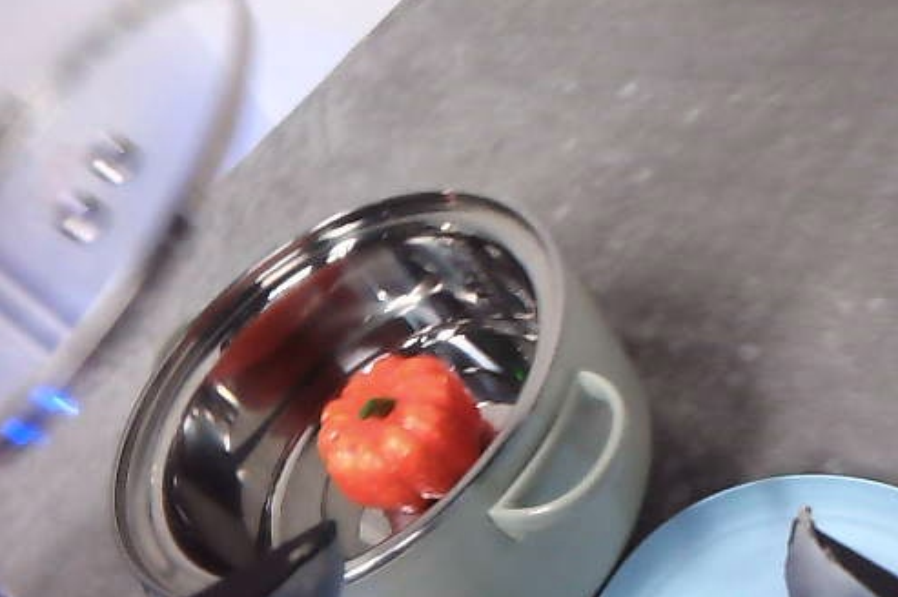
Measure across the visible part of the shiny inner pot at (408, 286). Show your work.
Physical size ≈ 20.9 cm
Edges: (182, 549), (491, 240)
Size in pixels = √((491 - 182)² + (549 - 240)²) = 437 px
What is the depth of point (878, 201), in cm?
48.9
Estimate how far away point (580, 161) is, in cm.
63.3
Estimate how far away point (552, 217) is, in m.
0.60
